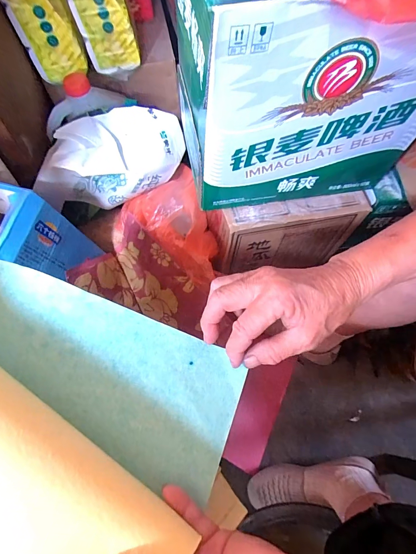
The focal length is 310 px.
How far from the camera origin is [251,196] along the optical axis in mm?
460

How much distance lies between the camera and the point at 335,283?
24.5 centimetres

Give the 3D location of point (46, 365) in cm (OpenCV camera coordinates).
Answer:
(-12.7, 7.0, 24.4)

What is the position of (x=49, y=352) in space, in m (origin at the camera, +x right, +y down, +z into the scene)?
(-0.128, 0.061, 0.249)

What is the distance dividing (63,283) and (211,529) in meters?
0.22

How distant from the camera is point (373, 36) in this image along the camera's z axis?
270 mm

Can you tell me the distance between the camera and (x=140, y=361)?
259 millimetres

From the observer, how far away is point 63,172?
1.634 feet

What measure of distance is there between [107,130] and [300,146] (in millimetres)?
346

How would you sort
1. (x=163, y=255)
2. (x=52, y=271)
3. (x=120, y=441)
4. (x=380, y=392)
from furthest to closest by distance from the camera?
(x=380, y=392)
(x=163, y=255)
(x=52, y=271)
(x=120, y=441)

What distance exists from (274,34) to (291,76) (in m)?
0.05

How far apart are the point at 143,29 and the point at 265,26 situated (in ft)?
1.80

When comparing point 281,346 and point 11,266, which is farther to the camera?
point 11,266

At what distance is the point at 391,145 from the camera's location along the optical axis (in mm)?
409

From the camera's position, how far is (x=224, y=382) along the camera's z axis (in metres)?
0.26

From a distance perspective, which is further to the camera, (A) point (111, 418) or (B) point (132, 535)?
(A) point (111, 418)

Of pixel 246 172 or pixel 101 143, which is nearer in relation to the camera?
pixel 246 172

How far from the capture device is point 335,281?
0.25 metres

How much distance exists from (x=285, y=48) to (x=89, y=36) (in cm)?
45.7

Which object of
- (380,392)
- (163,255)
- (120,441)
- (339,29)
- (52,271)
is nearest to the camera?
(120,441)

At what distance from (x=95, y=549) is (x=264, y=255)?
1.514 ft

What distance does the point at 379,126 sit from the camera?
37.3cm

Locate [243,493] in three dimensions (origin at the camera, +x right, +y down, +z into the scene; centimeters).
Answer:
(6.3, 38.1, 54.4)
